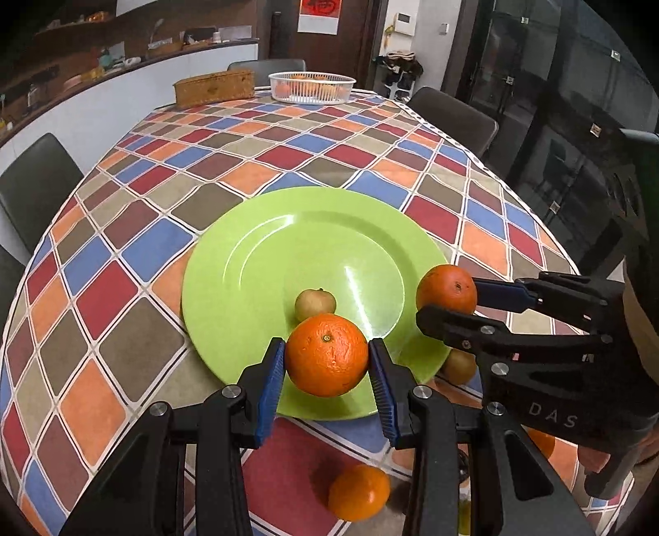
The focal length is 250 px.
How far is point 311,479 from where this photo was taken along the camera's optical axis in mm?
113

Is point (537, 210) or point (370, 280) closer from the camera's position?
point (370, 280)

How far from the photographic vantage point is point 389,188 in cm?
30.3

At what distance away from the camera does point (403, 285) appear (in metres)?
0.201

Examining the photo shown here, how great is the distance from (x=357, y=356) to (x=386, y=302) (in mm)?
97

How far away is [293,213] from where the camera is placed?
0.761ft

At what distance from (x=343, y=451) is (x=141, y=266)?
0.743ft

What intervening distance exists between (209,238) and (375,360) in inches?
6.50

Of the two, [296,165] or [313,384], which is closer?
[313,384]

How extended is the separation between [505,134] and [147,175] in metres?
1.674

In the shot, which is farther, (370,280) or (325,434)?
(370,280)

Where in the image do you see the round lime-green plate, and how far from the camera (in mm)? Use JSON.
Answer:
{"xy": [247, 264], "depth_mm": 197}

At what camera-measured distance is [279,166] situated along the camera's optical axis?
311 millimetres

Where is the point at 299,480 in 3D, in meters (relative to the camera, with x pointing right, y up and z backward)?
(-0.016, -0.116, -0.113)

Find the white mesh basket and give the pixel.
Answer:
(312, 88)

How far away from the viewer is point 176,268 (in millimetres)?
195

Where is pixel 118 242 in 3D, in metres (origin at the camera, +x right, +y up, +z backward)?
(-0.230, 0.042, -0.207)

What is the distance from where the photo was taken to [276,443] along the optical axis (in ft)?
0.412

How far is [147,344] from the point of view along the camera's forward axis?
0.150 m
